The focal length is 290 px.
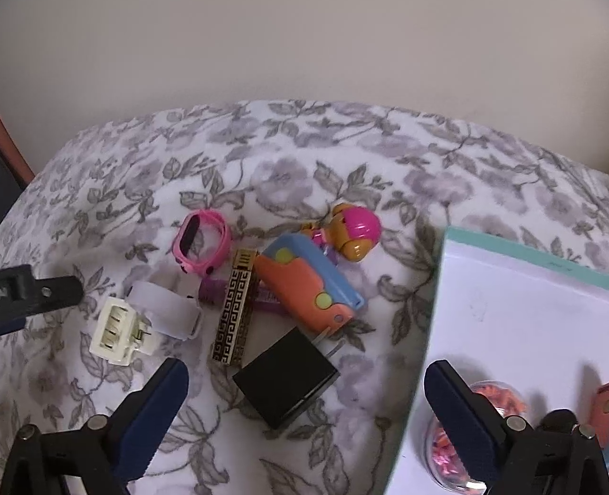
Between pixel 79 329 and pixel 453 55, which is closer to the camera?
pixel 79 329

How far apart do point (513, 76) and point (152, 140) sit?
1.805 feet

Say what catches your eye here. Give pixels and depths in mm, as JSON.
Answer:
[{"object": "tray", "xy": [541, 259], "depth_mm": 178}, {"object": "black block", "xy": [287, 381], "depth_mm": 152}, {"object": "round pink case", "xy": [445, 460], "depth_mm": 116}]

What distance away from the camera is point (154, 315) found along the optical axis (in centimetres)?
18.0

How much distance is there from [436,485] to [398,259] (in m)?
0.17

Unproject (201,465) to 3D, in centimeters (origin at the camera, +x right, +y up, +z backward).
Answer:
(-7.1, -14.5, -14.8)

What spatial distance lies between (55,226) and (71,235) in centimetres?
7.6

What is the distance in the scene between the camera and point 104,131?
1.711 feet

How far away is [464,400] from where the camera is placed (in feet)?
0.24

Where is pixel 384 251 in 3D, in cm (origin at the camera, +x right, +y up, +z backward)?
(6.4, -0.3, -22.9)

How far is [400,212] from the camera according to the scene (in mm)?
248

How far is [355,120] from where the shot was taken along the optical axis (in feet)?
1.15

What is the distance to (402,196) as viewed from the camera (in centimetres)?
26.1

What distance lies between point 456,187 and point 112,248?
37.0 cm

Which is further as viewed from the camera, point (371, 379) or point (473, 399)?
point (371, 379)

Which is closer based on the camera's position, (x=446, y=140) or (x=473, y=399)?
(x=473, y=399)

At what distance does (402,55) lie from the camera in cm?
31.8

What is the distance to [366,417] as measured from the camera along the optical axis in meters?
0.16
